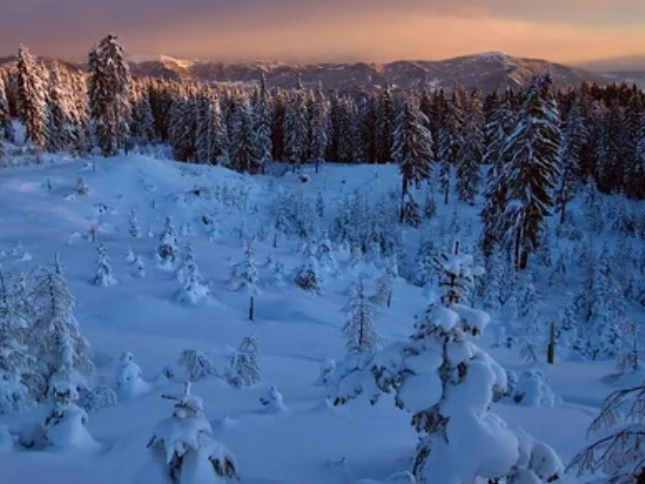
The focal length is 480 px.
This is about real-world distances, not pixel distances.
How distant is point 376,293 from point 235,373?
1136 cm

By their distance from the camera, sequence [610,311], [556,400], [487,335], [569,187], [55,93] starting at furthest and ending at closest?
[55,93] > [569,187] > [610,311] > [487,335] > [556,400]

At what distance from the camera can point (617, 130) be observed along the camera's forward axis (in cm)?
6054

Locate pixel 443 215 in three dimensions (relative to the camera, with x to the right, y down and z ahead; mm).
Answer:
(12269, -2806, 51297)

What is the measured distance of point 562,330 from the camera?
26.4 m

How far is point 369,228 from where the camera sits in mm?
42305

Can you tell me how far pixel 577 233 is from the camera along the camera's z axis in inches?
1806

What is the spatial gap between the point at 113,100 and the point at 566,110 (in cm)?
5670

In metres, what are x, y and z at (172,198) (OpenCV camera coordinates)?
(-10.74, -3.07, 33.09)

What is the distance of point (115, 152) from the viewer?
51201 mm

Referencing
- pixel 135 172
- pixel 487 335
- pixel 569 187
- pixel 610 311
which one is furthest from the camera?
pixel 569 187

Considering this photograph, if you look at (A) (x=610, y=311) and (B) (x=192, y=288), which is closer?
(B) (x=192, y=288)

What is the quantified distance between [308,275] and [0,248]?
13.4 metres

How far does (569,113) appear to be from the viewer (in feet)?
183

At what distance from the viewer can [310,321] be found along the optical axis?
18.7 meters

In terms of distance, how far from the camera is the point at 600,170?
62848 mm

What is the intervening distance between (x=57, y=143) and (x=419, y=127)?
46.5 metres

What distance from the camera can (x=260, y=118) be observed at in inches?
2608

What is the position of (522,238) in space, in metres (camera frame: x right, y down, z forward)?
(12.56, -0.25, 31.99)

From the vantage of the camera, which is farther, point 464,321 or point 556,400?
point 556,400

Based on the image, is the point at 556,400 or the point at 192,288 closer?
the point at 556,400

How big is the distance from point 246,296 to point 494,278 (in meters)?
17.8

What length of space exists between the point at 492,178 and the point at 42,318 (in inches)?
1262
